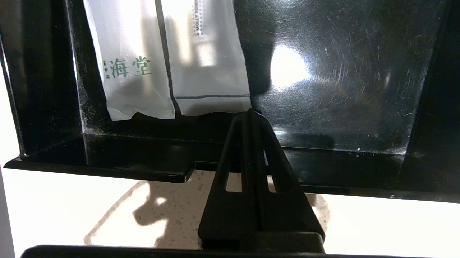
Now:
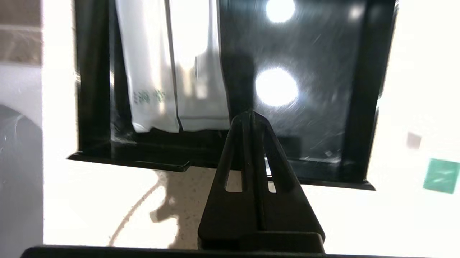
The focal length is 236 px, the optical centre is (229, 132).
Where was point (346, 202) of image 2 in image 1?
[376, 234]
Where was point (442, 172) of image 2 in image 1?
out of view
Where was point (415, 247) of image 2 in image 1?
out of view
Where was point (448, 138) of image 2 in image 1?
out of view
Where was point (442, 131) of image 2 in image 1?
out of view
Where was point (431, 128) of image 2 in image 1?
out of view
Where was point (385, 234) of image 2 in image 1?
out of view
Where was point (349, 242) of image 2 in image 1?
out of view
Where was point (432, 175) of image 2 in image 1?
out of view
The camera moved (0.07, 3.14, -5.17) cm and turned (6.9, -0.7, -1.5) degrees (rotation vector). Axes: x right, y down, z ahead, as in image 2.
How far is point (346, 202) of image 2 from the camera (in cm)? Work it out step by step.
Same point in image 1: (376, 234)
Lens distortion: small
Corrected for the turn = (376, 234) rotated by (-6.9, 0.7, 1.5) degrees = (386, 275)
Parallax in y = 275 - 202 = 73 px
Pixels from centre = 275 - 132 = 143 px
Depth = (focal length * move down - pixels from centre * move ahead) / parallax = (236 * 3.14 - 143 * (-5.17)) / 73 = (741.04 - (-739.31)) / 73 = 1480.35 / 73 = 20.3 cm
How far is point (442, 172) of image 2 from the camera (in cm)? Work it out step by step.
Same point in image 1: out of view, so can't triangulate
Depth ~ 19.3 cm
